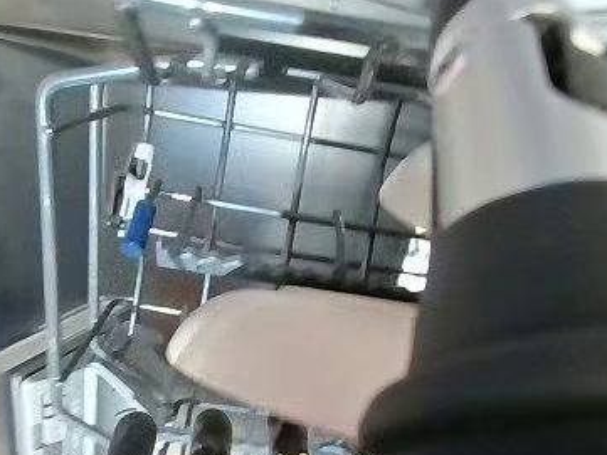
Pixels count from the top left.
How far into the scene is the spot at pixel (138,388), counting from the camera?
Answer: 24.6 centimeters.
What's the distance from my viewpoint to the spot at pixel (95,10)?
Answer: 24.7 centimeters.
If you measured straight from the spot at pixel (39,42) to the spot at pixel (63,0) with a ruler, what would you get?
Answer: 2.1 centimeters.
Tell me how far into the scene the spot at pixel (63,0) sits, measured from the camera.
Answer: 23.6 centimeters.
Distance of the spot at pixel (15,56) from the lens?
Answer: 22.8 centimeters.
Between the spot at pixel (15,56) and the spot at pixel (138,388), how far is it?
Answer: 16.3 centimeters.
